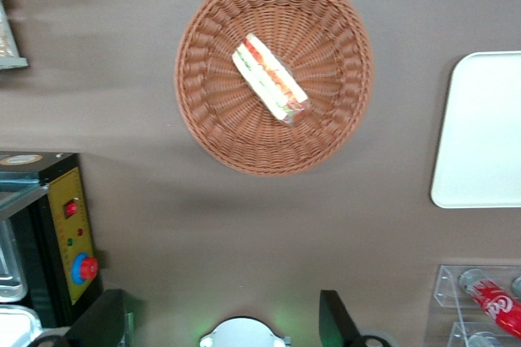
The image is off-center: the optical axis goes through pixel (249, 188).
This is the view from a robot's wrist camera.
Taking the point where the gripper's fingers meet when closed as the origin, give the x, y, z location of the sandwich in mm along the camera axes, x right, y down, z forward.
(40, -203, 291)
